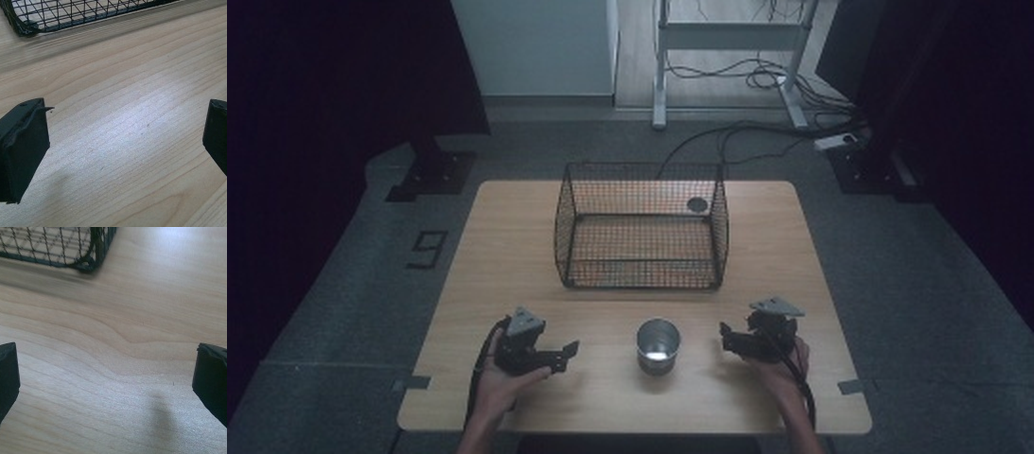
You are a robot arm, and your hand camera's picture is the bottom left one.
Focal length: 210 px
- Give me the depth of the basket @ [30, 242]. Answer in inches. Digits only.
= 7.3
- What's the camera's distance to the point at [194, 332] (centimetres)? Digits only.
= 15.3
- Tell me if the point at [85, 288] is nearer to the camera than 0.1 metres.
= no
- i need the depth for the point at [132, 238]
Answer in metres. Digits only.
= 0.203
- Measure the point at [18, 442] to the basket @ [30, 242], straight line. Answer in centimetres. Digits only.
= 17.1
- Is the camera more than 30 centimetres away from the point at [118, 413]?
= no
